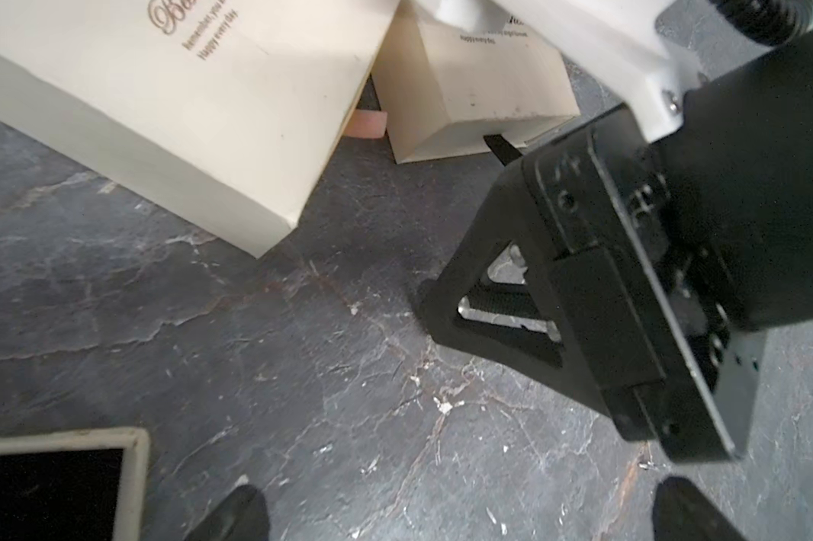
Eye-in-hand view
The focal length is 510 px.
Q1. The black-lined drawer at column 132, row 532 would fall on which page of a book spread, right or left, if the image is printed as-is?
A1. left

Q2. Pulling the black-lined drawer at column 132, row 532 to centre it in the picture: is the trailing edge its right or left side?
A2. left

